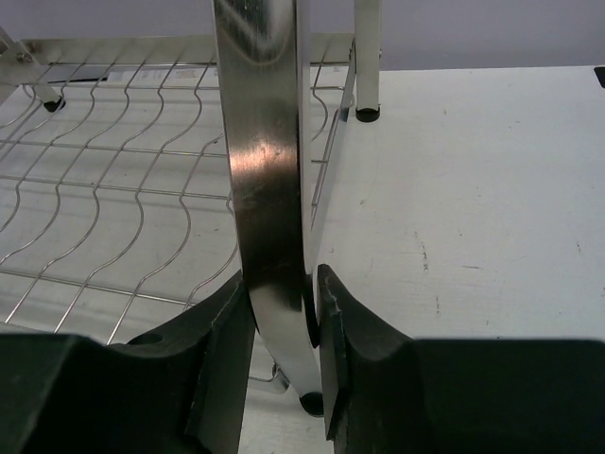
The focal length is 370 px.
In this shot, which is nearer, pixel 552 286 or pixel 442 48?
pixel 552 286

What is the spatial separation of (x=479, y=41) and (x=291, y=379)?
378 mm

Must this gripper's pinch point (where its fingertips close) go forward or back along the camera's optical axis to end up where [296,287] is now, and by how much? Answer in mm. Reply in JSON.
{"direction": "back", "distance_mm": 36}

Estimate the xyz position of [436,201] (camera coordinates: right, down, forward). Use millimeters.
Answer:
(106, -24, 293)

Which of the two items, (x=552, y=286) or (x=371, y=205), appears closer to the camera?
(x=552, y=286)

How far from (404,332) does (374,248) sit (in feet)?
0.22

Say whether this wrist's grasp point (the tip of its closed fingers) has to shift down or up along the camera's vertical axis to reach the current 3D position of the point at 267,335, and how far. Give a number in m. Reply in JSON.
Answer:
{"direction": "down", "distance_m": 0.019}

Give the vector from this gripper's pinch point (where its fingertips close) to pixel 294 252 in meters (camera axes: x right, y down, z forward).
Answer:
(0.004, -0.011, -0.042)

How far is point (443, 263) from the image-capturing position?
0.26 metres

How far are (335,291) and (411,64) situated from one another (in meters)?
0.37

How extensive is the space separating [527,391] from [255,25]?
8.3 centimetres

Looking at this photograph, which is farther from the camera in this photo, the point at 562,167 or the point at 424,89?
the point at 424,89

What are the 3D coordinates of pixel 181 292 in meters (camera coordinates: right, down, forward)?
(-0.092, 0.046, 0.279)

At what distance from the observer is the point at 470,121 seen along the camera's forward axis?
33.8cm

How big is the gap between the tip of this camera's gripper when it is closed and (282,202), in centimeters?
5.5

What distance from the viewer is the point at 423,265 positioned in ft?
0.87

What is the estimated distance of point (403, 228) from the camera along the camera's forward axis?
28.4cm

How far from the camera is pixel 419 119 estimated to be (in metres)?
0.35

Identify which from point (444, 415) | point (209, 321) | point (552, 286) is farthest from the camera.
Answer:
point (552, 286)

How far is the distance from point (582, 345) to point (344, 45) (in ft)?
1.06

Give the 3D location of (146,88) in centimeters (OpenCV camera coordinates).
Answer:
(-18.6, -17.1, 43.7)

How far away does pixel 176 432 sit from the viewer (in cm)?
6.2

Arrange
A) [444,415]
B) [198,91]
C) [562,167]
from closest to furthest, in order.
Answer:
[444,415] < [562,167] < [198,91]

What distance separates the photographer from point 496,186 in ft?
0.96

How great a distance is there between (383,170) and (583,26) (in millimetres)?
242

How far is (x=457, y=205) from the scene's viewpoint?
0.29 m

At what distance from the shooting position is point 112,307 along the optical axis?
11.06 inches
